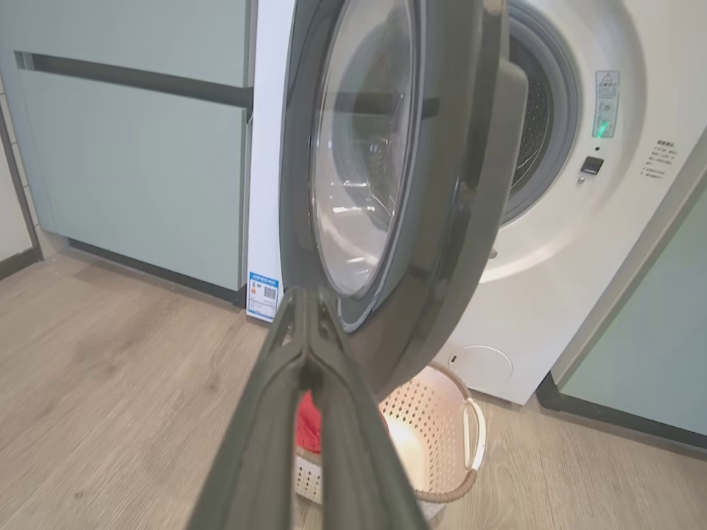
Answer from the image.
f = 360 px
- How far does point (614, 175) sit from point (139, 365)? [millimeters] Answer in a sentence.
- Measured point to point, point (139, 365) and point (614, 175) are 834 mm apart.
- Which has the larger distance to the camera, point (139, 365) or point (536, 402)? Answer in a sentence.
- In this photo, of point (139, 365) and point (536, 402), the more distant one is point (536, 402).
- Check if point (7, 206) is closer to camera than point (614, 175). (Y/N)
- N
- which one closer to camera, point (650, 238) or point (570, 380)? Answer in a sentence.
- Of point (650, 238) and point (570, 380), nearest the camera position is point (650, 238).
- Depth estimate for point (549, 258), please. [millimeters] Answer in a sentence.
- The distance from the camera to point (549, 258) is 567 mm.
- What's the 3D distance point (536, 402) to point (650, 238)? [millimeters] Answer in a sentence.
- The Euclidean distance from point (536, 402) to point (650, 238) measures 409 mm.
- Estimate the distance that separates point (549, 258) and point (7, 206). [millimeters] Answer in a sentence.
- The real-world distance between point (549, 258) and point (7, 206) is approximately 1107 mm.
